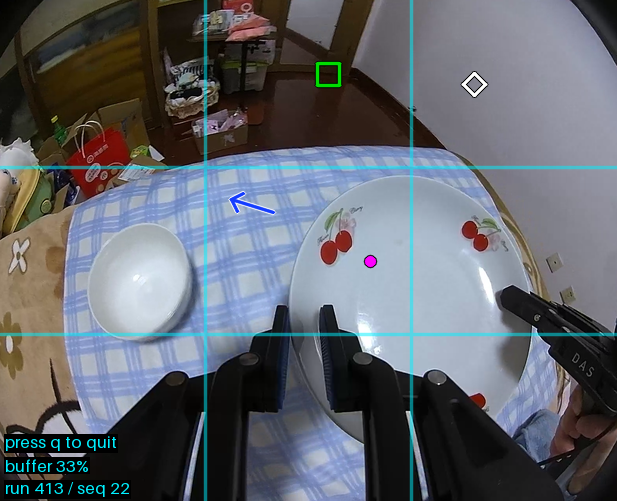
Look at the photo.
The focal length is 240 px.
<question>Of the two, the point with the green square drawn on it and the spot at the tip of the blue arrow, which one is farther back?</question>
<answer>The point with the green square drawn on it lies farther out.</answer>
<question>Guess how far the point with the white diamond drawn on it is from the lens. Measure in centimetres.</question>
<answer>I'd say 86.6 cm.</answer>
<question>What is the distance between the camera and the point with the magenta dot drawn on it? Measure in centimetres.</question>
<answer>The camera is 16.0 cm from the point with the magenta dot drawn on it.</answer>
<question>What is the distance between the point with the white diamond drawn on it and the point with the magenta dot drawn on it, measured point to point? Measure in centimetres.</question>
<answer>The distance is about 147.7 cm.</answer>
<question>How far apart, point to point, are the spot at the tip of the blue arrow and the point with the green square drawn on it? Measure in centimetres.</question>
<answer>My estimate is 198.8 cm.</answer>
